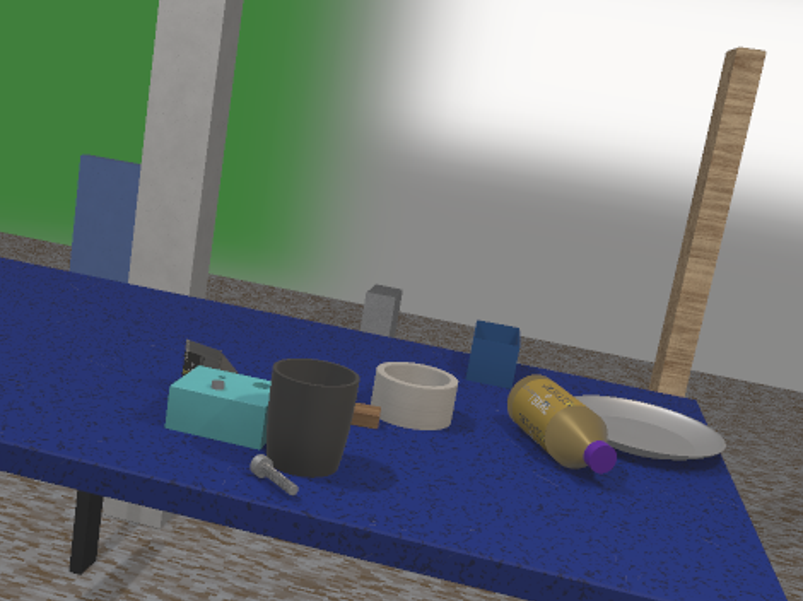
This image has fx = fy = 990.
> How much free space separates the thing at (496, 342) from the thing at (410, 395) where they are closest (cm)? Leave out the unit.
14.5
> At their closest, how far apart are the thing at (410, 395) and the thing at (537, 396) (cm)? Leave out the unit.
6.2
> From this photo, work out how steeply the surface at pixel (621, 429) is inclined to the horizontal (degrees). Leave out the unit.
1
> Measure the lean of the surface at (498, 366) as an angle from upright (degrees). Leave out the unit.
0
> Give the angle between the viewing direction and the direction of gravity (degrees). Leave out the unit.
78
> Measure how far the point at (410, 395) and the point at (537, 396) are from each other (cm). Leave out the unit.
13.9
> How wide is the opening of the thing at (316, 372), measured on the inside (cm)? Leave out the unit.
7.5
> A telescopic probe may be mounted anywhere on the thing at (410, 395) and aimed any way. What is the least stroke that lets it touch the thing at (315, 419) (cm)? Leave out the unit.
13.2
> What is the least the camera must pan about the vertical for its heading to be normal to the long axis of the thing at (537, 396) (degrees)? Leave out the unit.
73
